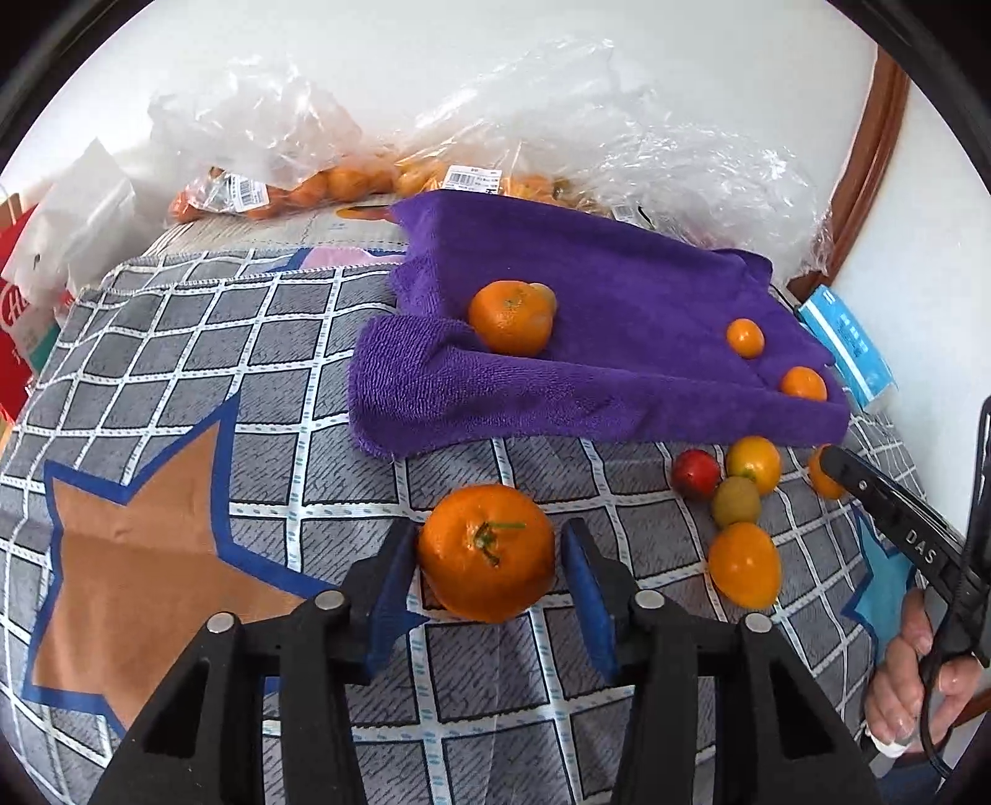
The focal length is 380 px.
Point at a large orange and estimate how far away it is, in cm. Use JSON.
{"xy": [487, 540], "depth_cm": 10.2}
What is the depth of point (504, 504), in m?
0.11
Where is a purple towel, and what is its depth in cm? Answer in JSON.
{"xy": [638, 361], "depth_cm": 21.3}
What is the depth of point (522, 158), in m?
0.31
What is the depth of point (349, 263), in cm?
22.8
